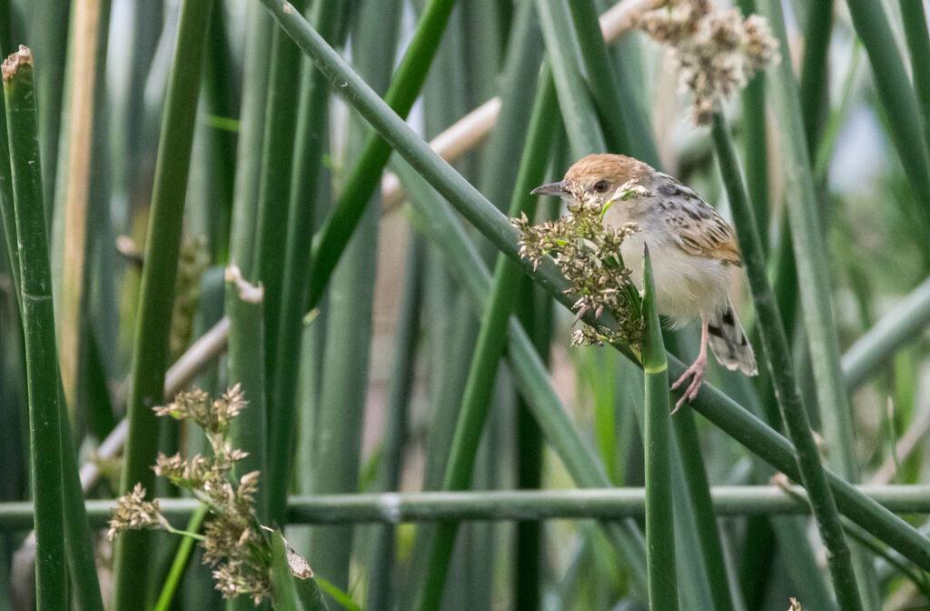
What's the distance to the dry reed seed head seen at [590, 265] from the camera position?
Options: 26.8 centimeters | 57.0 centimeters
57.0 centimeters
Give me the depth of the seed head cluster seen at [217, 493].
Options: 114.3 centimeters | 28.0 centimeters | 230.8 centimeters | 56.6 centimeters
56.6 centimeters
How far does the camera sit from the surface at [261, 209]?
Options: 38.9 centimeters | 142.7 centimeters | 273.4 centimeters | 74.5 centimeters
74.5 centimeters
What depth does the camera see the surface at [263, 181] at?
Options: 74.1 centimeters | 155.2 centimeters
74.1 centimeters
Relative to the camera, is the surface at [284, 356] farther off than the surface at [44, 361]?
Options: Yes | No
Yes
